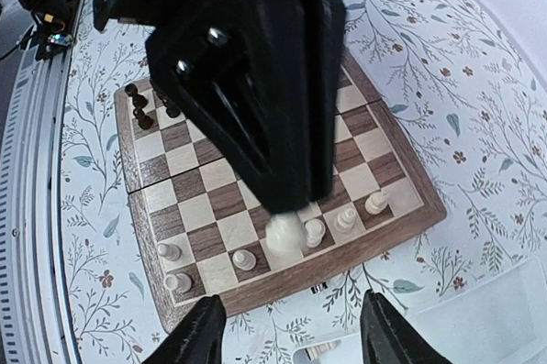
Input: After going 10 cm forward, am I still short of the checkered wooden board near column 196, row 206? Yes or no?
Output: yes
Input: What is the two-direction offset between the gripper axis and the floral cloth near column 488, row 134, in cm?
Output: right by 25 cm and down by 4 cm
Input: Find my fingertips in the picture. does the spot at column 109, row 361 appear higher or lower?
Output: lower
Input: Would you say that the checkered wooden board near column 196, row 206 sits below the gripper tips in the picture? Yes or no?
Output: no
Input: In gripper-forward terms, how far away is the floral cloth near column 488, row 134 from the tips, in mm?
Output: around 251 mm
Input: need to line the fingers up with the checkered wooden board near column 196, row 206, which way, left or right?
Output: left
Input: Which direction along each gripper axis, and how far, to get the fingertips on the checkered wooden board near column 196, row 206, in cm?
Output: left by 8 cm, down by 8 cm and forward by 17 cm
